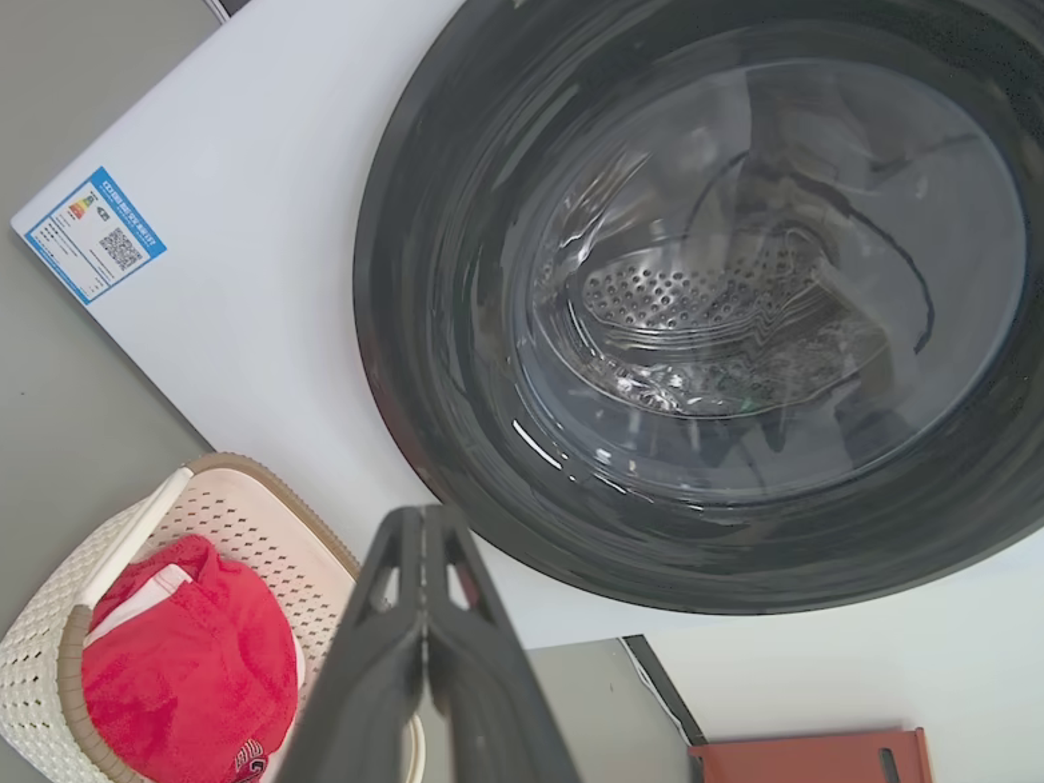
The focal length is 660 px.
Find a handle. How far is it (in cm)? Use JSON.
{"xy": [163, 499], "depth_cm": 40.6}
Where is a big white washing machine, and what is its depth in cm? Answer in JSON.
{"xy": [738, 270], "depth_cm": 43.1}
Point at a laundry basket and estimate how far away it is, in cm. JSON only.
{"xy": [223, 499], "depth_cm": 52.4}
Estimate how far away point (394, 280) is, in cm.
43.6
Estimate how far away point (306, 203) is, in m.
0.45
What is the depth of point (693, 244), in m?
0.43
